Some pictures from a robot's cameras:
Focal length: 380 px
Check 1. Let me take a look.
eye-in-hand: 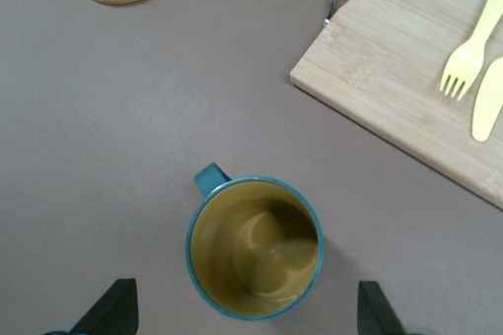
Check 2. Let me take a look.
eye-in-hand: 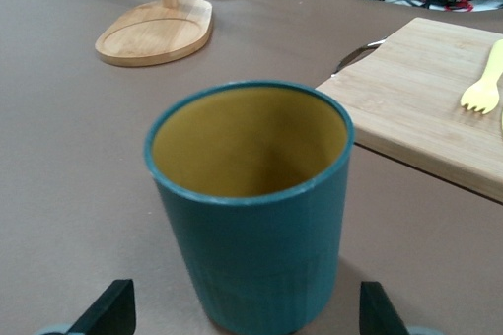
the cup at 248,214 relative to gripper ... Right 0.003 meters, then up 0.048 meters, then back 0.037 meters.
